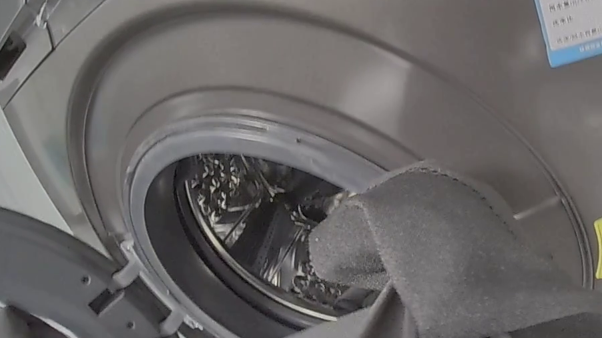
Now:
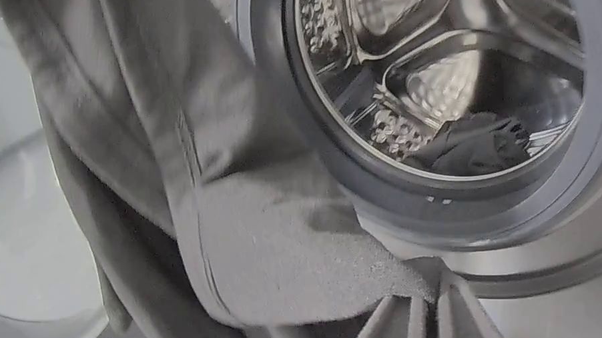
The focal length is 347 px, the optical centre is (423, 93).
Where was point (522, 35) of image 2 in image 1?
hidden
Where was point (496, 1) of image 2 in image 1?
hidden
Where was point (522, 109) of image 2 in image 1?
hidden
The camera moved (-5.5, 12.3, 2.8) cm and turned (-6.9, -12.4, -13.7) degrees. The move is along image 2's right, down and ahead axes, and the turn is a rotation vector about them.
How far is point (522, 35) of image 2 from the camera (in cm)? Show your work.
In image 1: hidden, so can't triangulate
Depth ≈ 48.5 cm
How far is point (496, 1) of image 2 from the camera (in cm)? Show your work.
In image 1: hidden, so can't triangulate
Depth ≈ 47.9 cm
